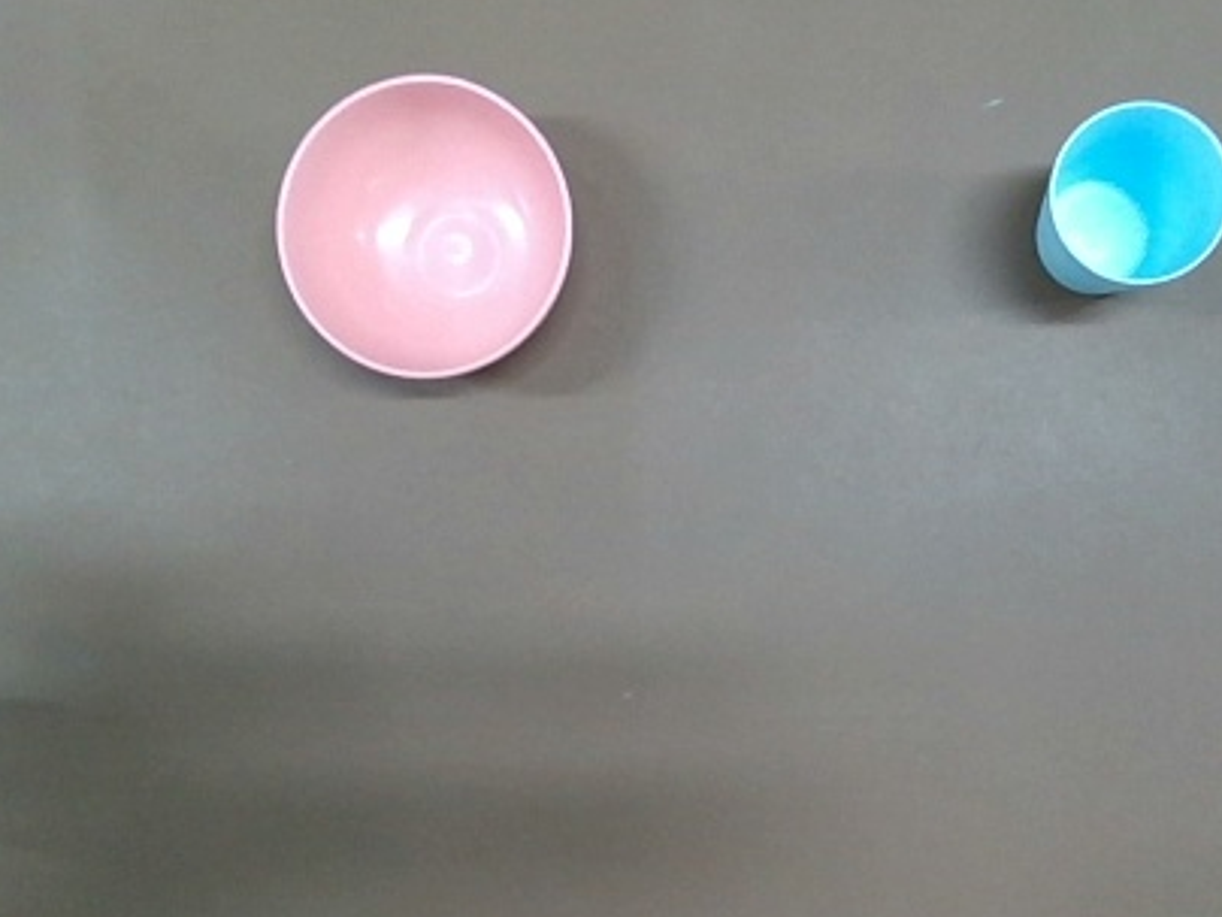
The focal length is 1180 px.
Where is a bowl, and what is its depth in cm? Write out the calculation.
Position in the image: (424, 195)
Edge pixels: (423, 77), (423, 376)
Size in the image = 376 - 77 = 299 px
Actual size: about 13.5 cm
Depth = focal length * actual size / size in the image = 1180 * 13.5 / 299 = 53.3 cm
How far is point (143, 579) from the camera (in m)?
0.587
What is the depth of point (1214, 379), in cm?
56.8
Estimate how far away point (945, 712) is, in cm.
58.0
